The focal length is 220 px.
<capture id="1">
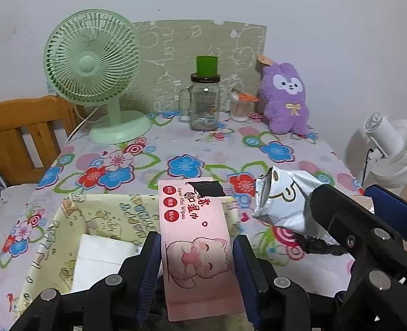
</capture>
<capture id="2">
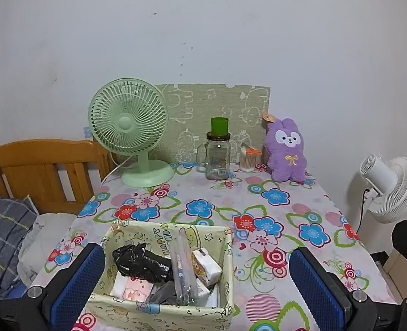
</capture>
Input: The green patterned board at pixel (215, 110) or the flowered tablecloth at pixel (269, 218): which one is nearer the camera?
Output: the flowered tablecloth
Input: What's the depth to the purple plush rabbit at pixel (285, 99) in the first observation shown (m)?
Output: 0.554 m
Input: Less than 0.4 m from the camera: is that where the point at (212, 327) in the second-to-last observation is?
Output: yes
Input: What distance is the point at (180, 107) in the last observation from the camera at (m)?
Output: 0.753 m
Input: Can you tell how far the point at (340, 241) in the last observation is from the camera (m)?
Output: 0.422 m
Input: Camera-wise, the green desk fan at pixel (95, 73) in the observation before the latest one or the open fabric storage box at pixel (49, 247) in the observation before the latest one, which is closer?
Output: the open fabric storage box
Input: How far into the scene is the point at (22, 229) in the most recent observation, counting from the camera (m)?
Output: 0.672 m
